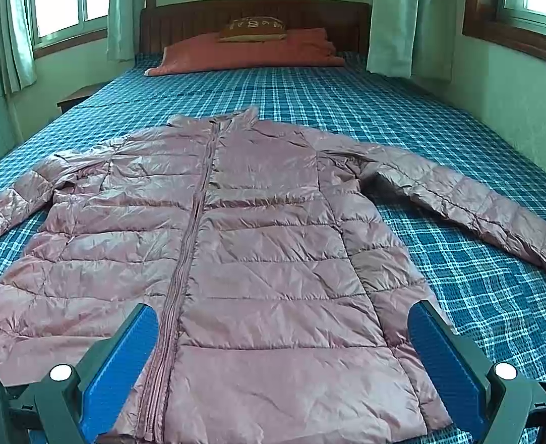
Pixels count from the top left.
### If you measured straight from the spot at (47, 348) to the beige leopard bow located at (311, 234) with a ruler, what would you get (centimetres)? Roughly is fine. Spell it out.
Not in the image

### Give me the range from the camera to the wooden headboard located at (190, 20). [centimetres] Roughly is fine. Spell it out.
One hundred sixty-four centimetres

